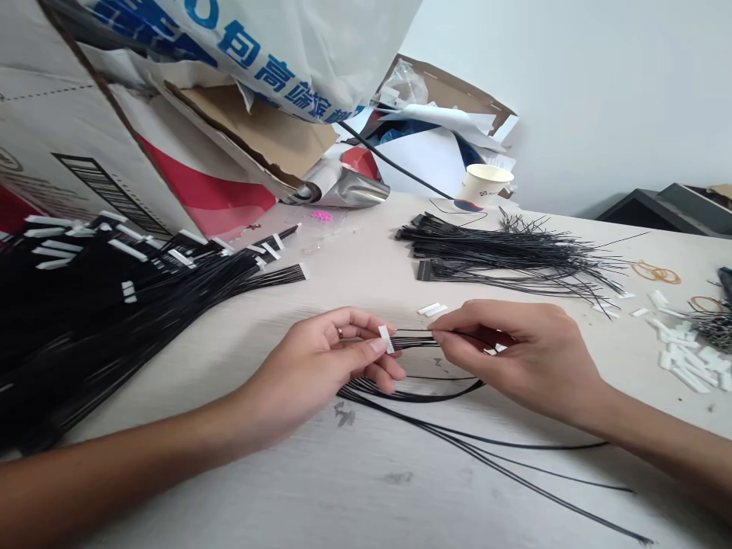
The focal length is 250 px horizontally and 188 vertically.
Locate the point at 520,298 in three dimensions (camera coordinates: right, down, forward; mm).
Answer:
(186, 39, 292)

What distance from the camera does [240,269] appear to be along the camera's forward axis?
26.1 cm

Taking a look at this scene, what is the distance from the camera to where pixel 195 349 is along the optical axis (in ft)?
0.69

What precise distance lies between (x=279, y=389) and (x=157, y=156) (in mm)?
242

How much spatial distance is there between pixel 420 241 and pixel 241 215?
0.23m

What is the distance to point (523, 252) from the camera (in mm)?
342

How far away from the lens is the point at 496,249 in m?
0.34

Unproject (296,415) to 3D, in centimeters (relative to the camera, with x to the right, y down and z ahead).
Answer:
(-3.7, 10.2, 13.2)

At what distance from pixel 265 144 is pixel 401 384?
0.32 metres

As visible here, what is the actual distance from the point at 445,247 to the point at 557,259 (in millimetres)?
158

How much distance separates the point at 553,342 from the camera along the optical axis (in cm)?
12.9

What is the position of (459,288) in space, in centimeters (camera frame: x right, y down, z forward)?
(11.3, 2.3, 29.1)

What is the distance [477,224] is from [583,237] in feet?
0.51

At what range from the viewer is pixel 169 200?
227 millimetres

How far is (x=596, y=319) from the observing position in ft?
0.93

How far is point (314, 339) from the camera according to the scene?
165 mm

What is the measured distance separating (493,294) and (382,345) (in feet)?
0.59

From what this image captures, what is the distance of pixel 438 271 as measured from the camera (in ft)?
1.00
